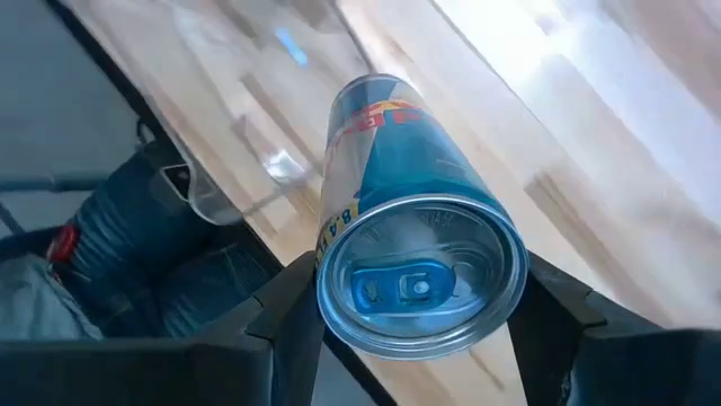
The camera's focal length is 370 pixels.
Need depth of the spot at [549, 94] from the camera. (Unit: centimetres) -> 28.5 centimetres.
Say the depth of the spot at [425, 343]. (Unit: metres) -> 0.093 metres.
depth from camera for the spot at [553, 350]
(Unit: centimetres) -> 6.8 centimetres.
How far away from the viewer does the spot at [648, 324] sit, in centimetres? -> 6.4 centimetres.
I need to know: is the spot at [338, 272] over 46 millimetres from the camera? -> Yes.
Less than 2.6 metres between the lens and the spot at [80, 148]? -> Yes.
